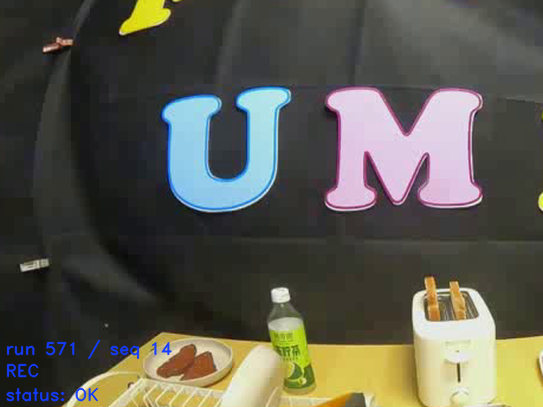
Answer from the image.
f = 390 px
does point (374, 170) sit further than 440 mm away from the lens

yes

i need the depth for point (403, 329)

816 mm

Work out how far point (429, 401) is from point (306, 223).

506 mm

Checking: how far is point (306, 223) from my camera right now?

867 mm

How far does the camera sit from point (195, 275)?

961 mm

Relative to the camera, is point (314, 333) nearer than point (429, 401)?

no

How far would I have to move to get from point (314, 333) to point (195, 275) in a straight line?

336 mm

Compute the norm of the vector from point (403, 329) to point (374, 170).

423 mm

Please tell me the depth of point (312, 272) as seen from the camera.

868 mm

